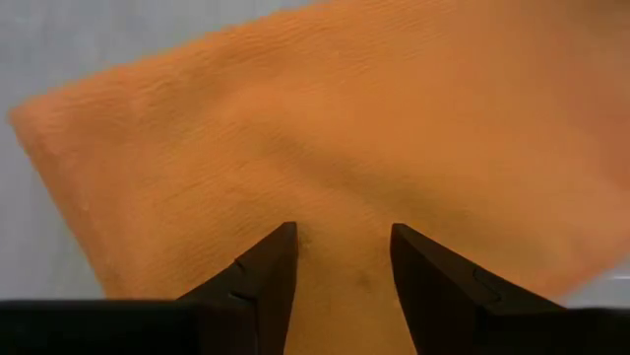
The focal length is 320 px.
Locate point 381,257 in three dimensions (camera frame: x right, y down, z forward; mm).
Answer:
(25, 30, 123)

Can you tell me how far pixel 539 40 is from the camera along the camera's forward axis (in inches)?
6.24

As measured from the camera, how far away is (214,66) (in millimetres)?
134

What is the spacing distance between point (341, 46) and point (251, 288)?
0.387 ft

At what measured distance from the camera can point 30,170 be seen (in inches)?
4.79

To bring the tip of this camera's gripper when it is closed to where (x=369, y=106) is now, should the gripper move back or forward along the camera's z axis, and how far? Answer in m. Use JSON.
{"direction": "forward", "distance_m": 0.031}

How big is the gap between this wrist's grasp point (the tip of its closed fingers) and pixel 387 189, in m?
0.03

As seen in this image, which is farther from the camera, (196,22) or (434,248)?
(196,22)

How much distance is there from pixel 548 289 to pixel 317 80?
12.9cm

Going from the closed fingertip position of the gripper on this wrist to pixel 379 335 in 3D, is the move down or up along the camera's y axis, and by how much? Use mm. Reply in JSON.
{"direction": "down", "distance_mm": 38}

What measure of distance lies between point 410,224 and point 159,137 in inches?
4.19

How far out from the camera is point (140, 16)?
0.15m

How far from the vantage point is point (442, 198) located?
13.1 cm

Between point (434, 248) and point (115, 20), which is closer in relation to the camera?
point (434, 248)

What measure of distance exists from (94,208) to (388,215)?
11.2 cm

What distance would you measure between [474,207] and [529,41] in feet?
0.31

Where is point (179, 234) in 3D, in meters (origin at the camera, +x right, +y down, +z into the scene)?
(-0.050, 0.020, 0.118)

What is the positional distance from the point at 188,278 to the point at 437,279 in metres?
0.09

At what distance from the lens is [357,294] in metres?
0.12

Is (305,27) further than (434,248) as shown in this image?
Yes

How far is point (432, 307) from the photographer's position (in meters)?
0.08

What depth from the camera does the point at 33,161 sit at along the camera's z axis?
4.79 inches

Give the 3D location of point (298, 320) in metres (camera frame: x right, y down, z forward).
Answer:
(-0.006, 0.051, 0.114)

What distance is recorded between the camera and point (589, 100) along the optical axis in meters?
0.15

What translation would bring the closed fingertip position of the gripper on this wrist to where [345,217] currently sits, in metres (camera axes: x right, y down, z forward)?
(0.001, -0.003, 0.017)
